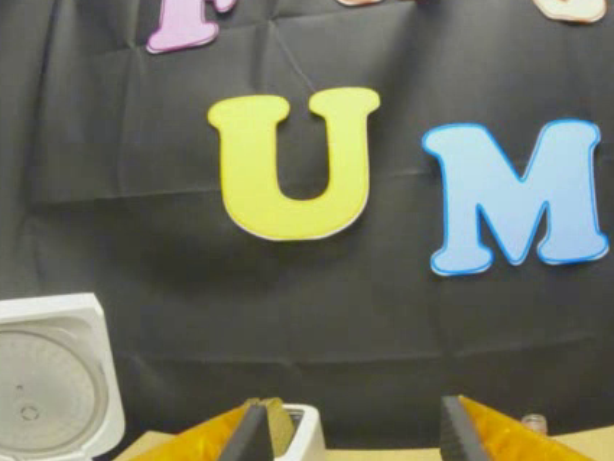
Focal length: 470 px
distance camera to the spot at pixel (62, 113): 1025 millimeters
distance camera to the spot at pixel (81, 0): 1044 millimeters
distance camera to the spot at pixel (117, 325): 984 millimeters
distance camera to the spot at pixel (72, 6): 1042 millimeters
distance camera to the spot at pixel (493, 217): 829 millimeters
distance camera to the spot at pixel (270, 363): 926 millimeters
